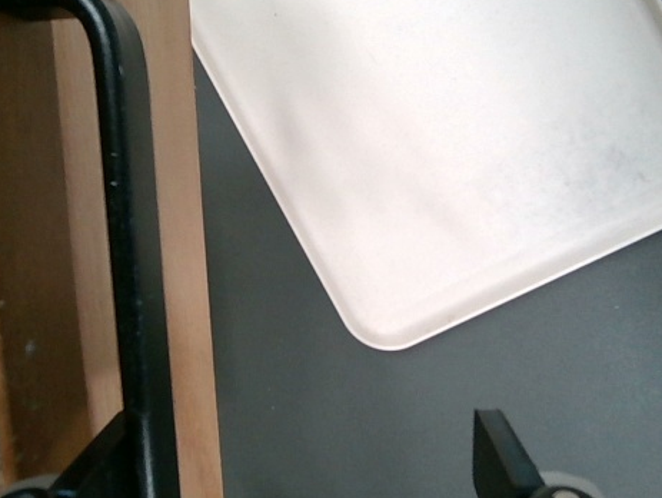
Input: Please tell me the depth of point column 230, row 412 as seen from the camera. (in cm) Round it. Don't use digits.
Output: forty-five centimetres
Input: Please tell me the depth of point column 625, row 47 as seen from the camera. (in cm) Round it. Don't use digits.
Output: thirty-four centimetres
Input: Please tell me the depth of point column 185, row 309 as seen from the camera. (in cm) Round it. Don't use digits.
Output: twenty centimetres
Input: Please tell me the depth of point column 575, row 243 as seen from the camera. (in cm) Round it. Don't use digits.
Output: thirty-seven centimetres
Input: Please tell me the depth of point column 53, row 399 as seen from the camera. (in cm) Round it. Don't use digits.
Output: fifteen centimetres
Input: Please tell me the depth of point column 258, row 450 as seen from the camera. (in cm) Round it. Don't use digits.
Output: forty-five centimetres
